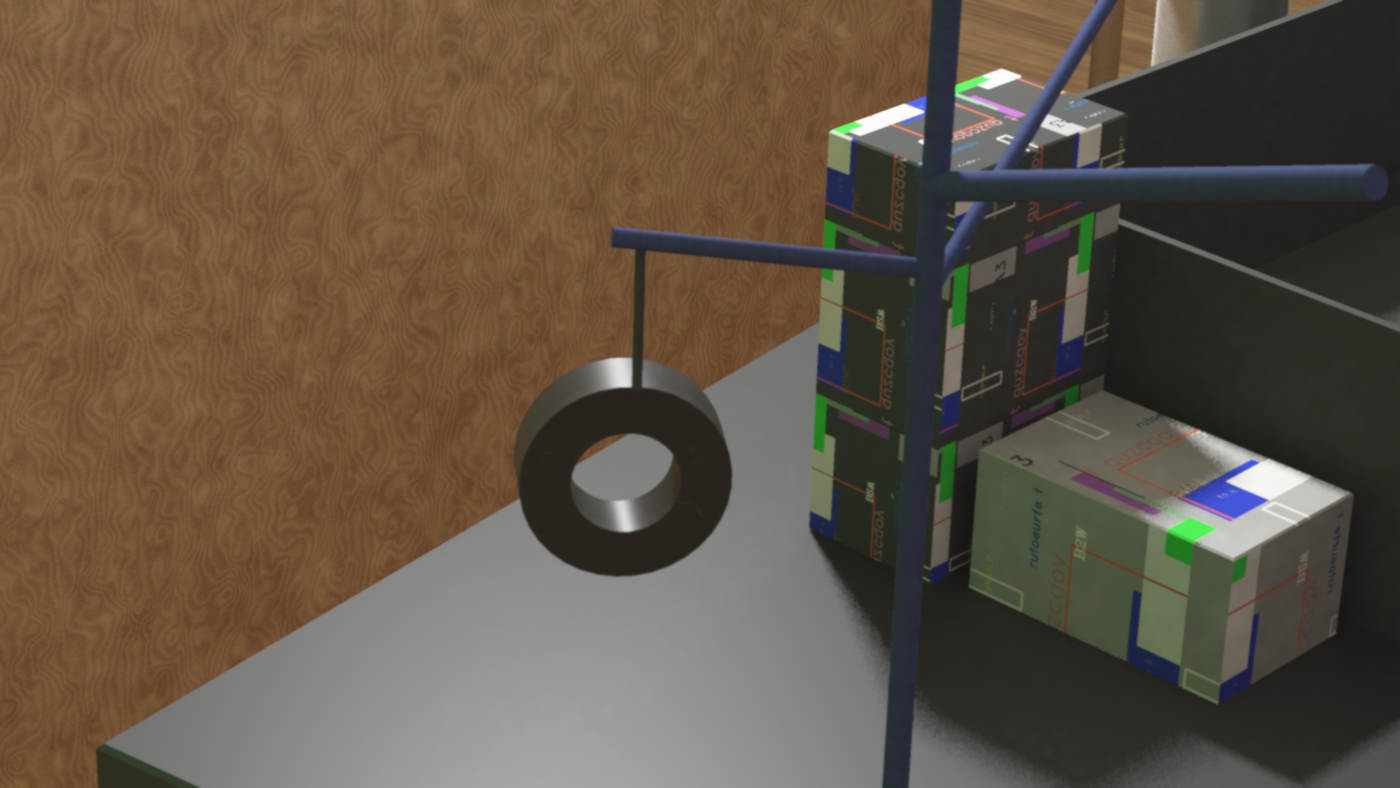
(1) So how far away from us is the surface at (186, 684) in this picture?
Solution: Approx. 1.59m.
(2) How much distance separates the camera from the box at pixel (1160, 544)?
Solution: Approx. 1.21m.
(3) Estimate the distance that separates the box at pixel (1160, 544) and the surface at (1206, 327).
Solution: Approx. 0.11m.
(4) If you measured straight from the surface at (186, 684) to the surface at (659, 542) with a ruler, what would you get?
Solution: Approx. 0.63m.
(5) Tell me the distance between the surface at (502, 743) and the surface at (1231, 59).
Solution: Approx. 0.50m.
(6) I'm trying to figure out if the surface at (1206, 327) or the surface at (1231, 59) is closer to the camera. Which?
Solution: The surface at (1206, 327).
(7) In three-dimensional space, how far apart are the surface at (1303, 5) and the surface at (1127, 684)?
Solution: Approx. 2.58m.
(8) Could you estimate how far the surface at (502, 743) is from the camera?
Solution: Approx. 1.17m.
